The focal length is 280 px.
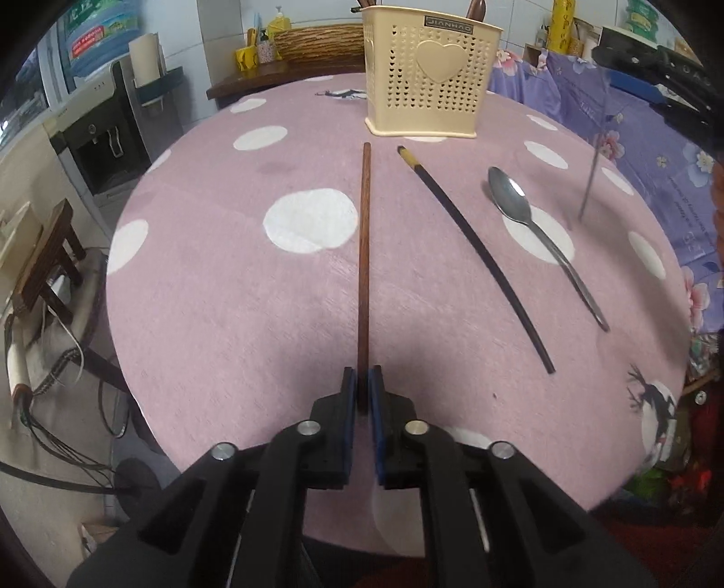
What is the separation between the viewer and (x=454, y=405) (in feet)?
0.406

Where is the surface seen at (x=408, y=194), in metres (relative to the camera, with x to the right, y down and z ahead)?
(0.037, -0.087, 0.208)

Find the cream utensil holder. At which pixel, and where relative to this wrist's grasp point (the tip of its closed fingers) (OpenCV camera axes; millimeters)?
(428, 77), offset (67, -267, 77)

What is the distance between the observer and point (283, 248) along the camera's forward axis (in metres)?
0.177

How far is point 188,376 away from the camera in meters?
0.130

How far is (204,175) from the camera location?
23.9cm

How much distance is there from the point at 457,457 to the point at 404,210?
0.173 meters

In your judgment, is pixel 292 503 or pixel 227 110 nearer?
pixel 292 503

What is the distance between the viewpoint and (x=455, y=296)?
157 millimetres

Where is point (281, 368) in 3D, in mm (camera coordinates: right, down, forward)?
(-41, 33, 134)

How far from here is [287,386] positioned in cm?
12.9

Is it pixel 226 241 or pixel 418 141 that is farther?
pixel 418 141

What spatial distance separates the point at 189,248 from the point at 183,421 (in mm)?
130

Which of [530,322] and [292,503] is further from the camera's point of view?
[530,322]

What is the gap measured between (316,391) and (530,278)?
0.504ft

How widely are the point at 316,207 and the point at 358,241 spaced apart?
4.9cm

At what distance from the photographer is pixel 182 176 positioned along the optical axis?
0.246 meters

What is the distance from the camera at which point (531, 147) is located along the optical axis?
28.7cm

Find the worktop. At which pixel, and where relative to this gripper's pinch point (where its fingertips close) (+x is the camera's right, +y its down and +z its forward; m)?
[217,290], offset (-0.092, -0.044, 0.029)

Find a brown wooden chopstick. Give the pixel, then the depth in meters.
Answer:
(364, 253), 0.173 meters
